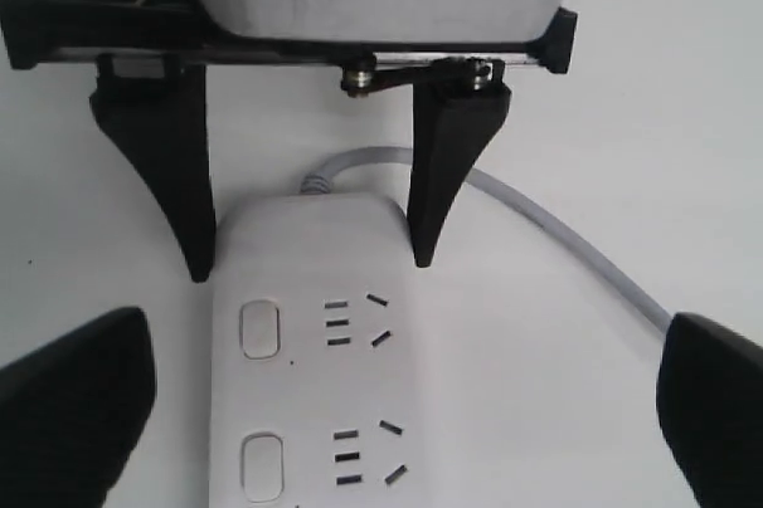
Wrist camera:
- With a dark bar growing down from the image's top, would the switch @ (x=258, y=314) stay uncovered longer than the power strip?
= no
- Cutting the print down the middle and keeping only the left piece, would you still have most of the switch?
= yes
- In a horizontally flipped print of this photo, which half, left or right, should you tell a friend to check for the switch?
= right
